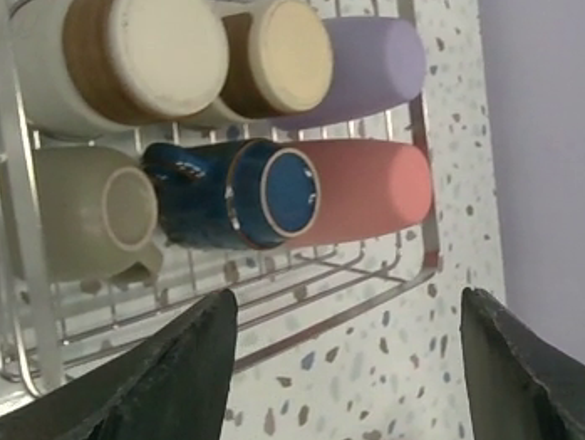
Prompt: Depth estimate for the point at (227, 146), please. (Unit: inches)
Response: 14.7

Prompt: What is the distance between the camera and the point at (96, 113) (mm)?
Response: 310

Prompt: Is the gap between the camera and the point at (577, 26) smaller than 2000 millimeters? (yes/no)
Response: Yes.

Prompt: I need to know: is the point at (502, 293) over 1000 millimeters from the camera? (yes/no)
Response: No.

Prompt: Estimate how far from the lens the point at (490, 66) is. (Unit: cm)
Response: 87.3

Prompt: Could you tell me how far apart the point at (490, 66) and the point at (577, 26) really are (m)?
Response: 0.129

